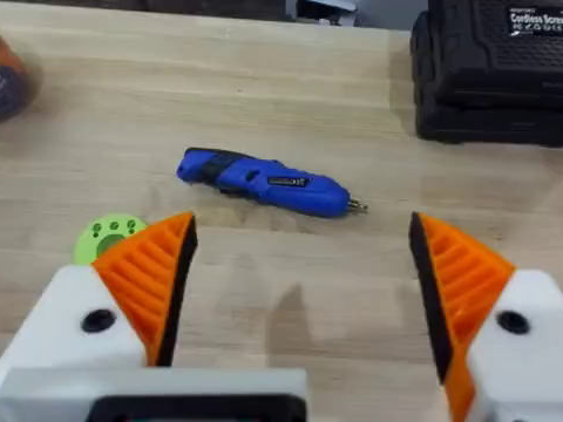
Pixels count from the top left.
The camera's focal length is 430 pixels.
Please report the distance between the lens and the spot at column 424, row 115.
20.1 in
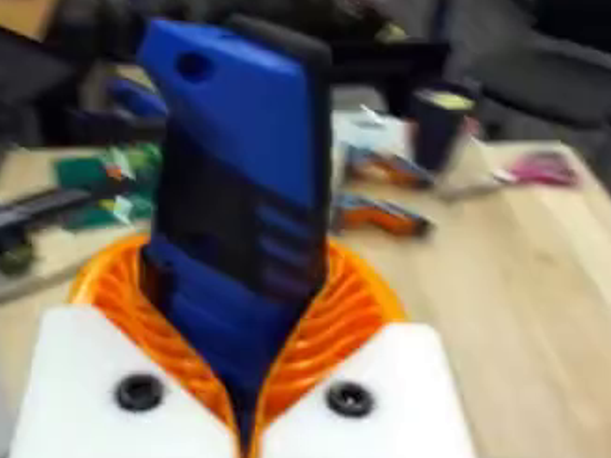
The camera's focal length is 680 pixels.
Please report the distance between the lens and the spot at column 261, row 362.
6.9 in
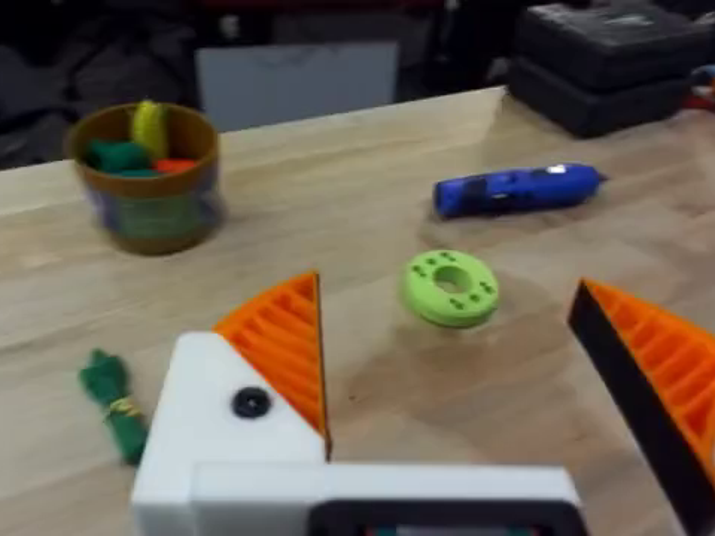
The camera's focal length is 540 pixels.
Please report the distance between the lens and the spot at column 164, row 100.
96.5 in
